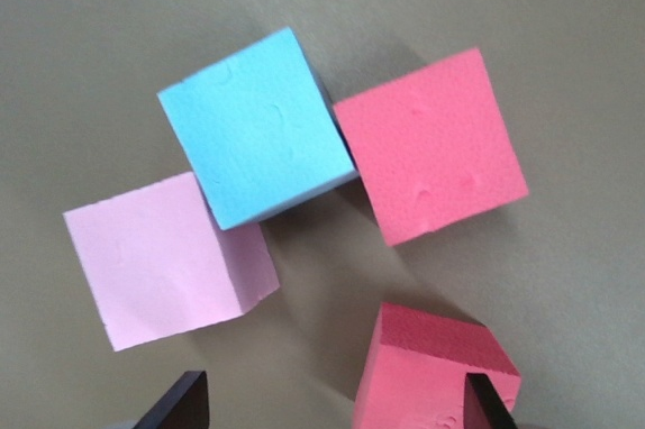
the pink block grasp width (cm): 8
